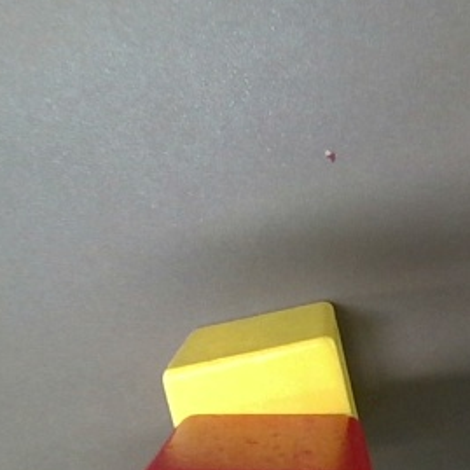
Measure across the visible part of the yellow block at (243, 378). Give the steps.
Real size: about 5.0 cm
Opposite edges: (166, 395), (343, 358)
Size in pixels = sqrt((343 - 166)^2 + (395 - 358)^2) = 181 px
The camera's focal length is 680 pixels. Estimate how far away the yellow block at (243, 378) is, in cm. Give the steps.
Depth = focal length * real size / size in pixels = 680 * 5.0 / 181 = 18.8 cm
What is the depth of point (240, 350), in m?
0.190
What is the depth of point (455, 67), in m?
0.218
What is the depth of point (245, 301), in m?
0.232
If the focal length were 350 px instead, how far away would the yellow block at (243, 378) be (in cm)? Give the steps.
Depth = focal length * real size / size in pixels = 350 * 5.0 / 181 = 9.7 cm
